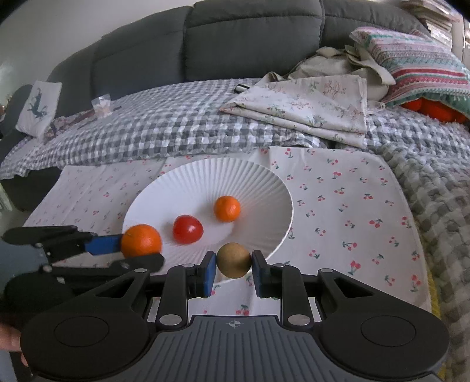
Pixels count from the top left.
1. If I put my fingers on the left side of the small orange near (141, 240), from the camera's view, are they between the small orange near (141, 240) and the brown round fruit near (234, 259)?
no
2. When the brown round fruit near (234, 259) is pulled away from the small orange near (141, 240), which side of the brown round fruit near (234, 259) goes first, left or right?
right
